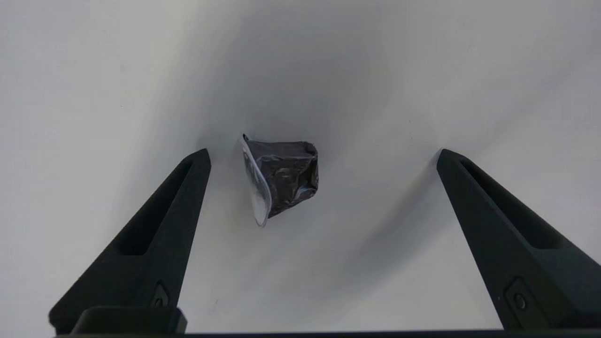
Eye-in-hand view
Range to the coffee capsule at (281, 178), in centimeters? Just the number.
10.7
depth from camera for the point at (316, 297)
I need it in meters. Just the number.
0.178
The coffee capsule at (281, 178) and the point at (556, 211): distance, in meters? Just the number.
0.135
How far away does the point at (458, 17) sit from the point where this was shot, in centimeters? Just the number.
9.8
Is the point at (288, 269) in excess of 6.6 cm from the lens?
yep
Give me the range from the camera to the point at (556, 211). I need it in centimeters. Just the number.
14.4
